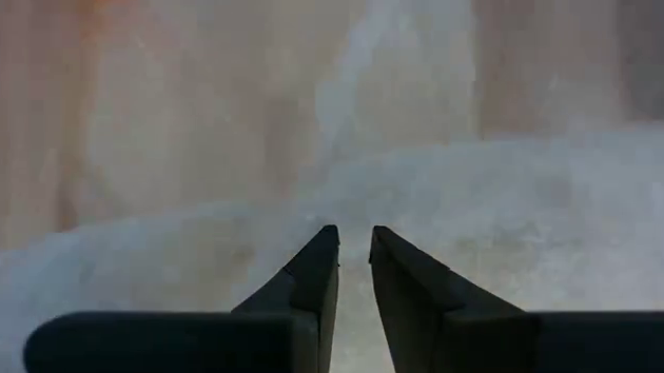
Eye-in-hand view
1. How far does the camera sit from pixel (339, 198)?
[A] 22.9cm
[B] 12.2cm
B
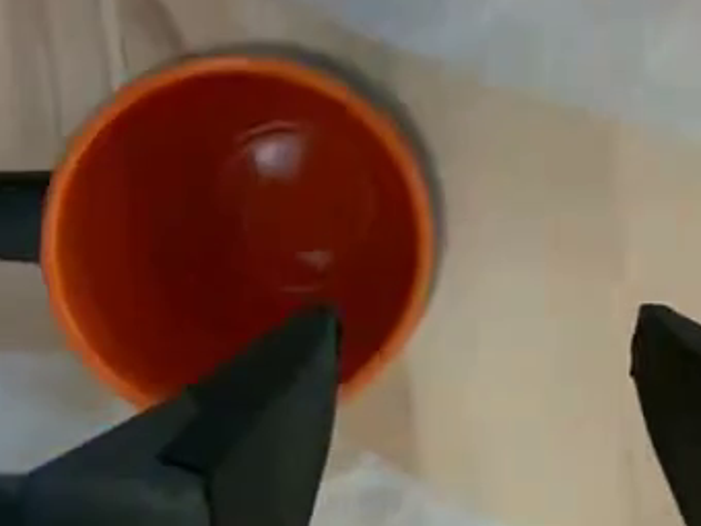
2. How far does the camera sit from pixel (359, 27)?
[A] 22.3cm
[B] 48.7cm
A
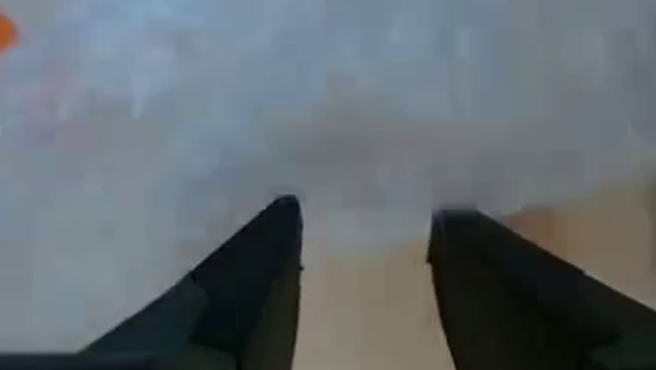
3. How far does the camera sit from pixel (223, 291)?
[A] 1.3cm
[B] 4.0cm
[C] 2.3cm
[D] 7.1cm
D
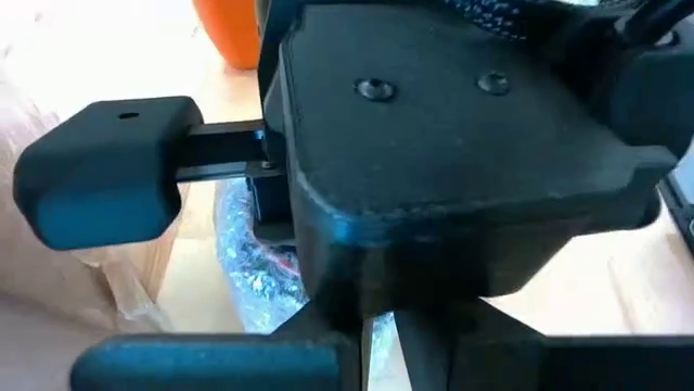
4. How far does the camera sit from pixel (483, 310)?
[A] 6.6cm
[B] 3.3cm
A
